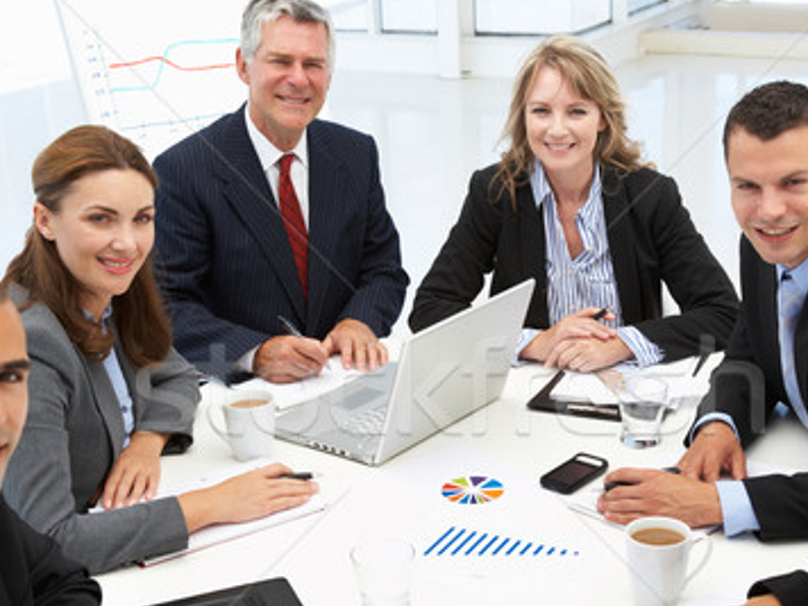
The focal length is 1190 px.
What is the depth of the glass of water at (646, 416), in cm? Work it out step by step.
Edges: (643, 376), (643, 448)
Actual span ≈ 14.4 cm
Apparent span = 448 − 376 = 72 px
Distance from the camera = focal length × actual span ÷ apparent span = 1190 × 14.4 ÷ 72 = 238.0 cm
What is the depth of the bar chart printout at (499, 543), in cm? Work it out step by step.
Edges: (421, 552), (576, 552)
Actual span ≈ 25.8 cm
Apparent span = 576 − 421 = 155 px
Distance from the camera = focal length × actual span ÷ apparent span = 1190 × 25.8 ÷ 155 = 198.1 cm
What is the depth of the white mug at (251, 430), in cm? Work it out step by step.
Edges: (248, 390), (248, 461)
Actual span ≈ 14.0 cm
Apparent span = 461 − 390 = 71 px
Distance from the camera = focal length × actual span ÷ apparent span = 1190 × 14.0 ÷ 71 = 234.6 cm
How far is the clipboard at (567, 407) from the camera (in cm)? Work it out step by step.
Edges: (526, 404), (620, 416)
Actual span ≈ 20.1 cm
Apparent span = √((620 − 526)² + (416 − 404)²) = 95 px
Distance from the camera = focal length × actual span ÷ apparent span = 1190 × 20.1 ÷ 95 = 251.8 cm
